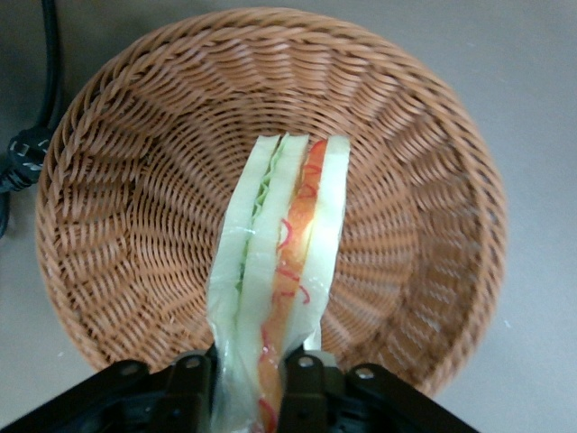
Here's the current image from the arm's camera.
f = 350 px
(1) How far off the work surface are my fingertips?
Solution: 11.4 cm.
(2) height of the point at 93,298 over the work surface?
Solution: 4.0 cm.
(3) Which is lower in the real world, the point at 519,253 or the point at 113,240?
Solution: The point at 519,253.
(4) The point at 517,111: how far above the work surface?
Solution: 0.0 cm.
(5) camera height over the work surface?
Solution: 25.7 cm.
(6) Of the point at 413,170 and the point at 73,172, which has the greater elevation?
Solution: The point at 73,172.
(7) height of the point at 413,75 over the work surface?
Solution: 5.4 cm.
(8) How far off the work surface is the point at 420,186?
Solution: 2.2 cm.
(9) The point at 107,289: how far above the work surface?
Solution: 3.2 cm.
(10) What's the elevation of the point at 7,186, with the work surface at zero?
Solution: 1.8 cm.
